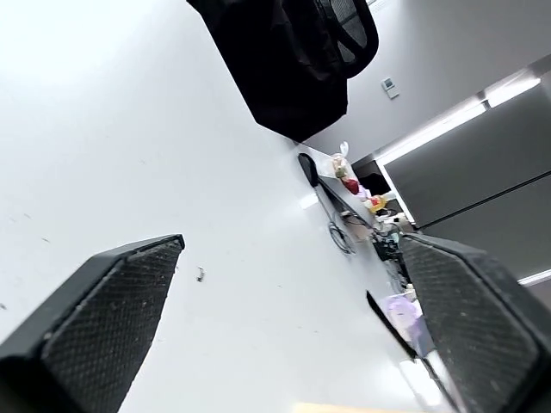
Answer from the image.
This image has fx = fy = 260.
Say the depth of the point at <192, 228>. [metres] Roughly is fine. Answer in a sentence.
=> The z-distance from the camera to the point at <192, 228> is 0.25 metres.
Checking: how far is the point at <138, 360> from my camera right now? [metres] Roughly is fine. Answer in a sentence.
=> In camera coordinates, the point at <138, 360> has a depth of 0.07 metres.
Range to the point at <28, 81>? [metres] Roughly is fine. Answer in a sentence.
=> Along the camera's viewing axis, the point at <28, 81> is 0.18 metres out.
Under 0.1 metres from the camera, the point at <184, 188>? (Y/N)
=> N
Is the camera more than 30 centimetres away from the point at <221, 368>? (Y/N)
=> N
